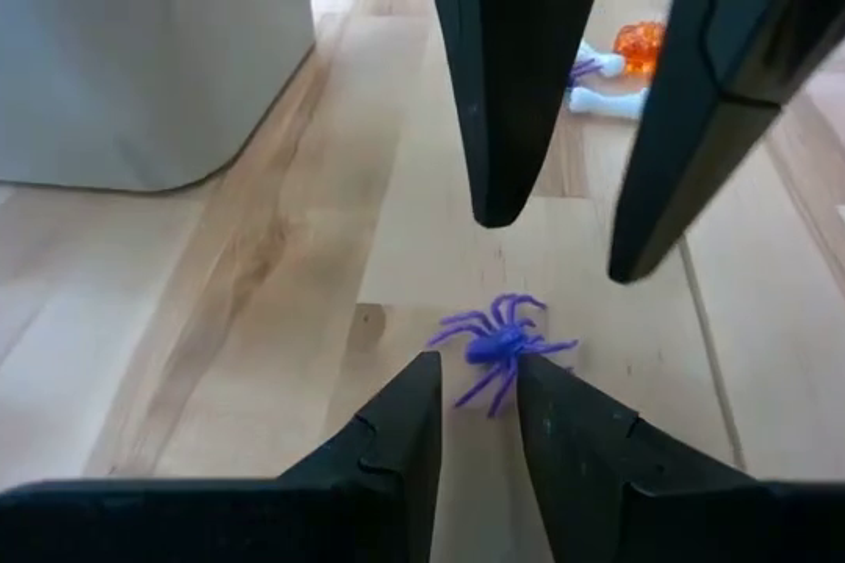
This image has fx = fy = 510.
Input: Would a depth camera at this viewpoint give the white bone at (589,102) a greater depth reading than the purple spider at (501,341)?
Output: Yes.
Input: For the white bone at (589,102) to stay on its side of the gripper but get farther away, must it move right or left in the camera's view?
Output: Right.
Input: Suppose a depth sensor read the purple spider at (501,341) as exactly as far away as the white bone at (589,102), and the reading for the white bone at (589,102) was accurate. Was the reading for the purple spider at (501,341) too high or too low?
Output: Too high.
